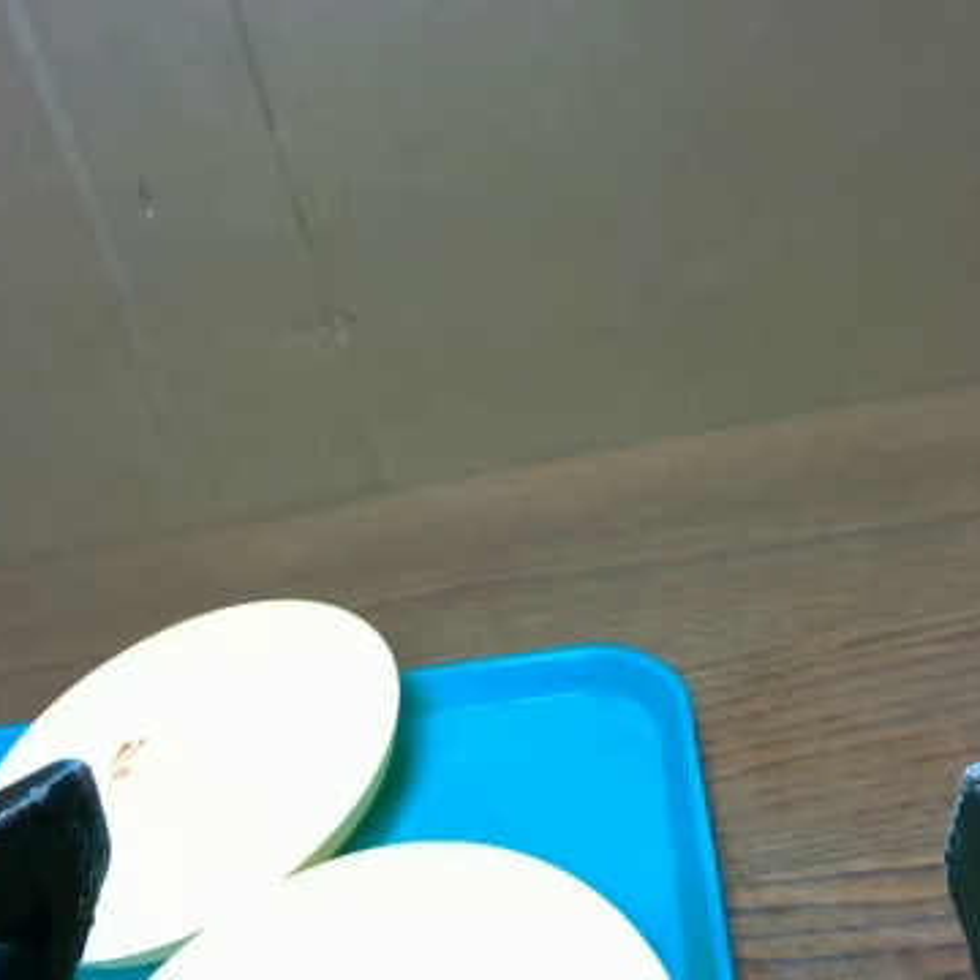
### Lateral shift needed to align the end effector with the tray located at 545,760 in meters?
For the tray located at 545,760: 0.008 m right.

### what's the forward distance to the tray located at 545,760 from the fingertips along the tool axis
(Unit: meters)
0.209 m ahead.

